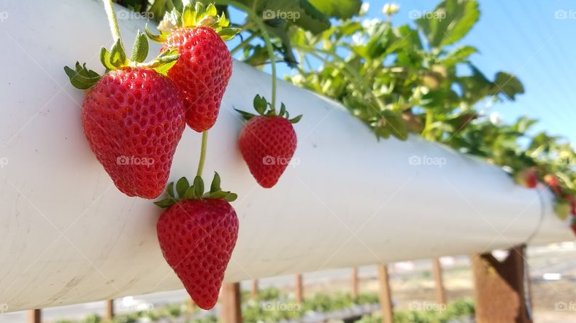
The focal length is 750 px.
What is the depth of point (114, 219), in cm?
24.4
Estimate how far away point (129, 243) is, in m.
0.252
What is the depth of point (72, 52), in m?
0.239
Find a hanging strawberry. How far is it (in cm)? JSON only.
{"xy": [198, 235], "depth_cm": 24.9}
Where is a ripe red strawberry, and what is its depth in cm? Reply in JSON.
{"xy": [131, 121], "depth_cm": 22.0}
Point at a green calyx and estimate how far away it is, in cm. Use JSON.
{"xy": [120, 61], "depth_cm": 22.6}
